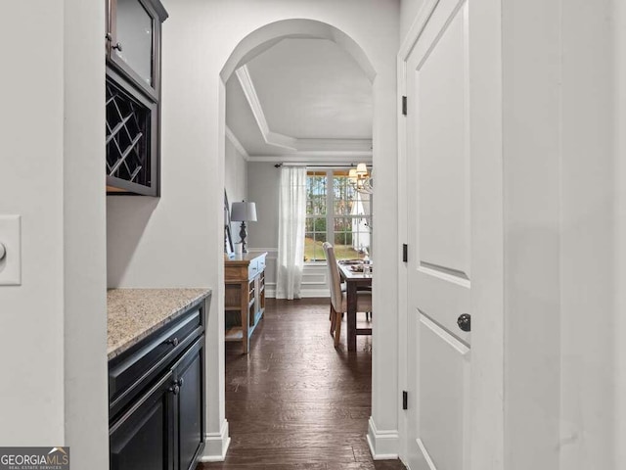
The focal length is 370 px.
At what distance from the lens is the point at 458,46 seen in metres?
1.32

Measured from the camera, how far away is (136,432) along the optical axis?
116cm

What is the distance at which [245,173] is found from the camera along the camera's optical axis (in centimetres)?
670

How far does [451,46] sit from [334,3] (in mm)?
943

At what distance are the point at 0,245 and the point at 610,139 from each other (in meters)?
0.99

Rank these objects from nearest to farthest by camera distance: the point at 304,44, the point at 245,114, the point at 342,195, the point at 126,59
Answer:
the point at 126,59 → the point at 304,44 → the point at 245,114 → the point at 342,195

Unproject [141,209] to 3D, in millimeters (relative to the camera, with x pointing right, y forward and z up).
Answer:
(-915, 1986, 138)

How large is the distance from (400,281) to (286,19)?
1529 millimetres

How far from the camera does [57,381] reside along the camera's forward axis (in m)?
0.58

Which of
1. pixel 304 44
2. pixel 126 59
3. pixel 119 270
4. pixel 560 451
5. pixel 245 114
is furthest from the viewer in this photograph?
pixel 245 114

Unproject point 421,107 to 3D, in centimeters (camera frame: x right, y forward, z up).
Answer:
(50, 172, 59)

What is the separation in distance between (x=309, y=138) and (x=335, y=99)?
187 cm

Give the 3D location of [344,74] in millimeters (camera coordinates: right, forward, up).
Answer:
(318, 3730, 1601)

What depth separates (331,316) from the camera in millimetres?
4480

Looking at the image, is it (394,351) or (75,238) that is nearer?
(75,238)

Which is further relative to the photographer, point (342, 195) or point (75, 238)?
point (342, 195)

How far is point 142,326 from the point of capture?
4.03 feet

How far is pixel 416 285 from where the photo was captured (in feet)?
5.84

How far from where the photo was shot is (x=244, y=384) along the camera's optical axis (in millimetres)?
2920

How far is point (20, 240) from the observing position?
57 cm

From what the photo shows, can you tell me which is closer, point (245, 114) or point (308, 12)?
point (308, 12)

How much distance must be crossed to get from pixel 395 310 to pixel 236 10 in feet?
5.95

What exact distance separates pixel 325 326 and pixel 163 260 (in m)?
3.00
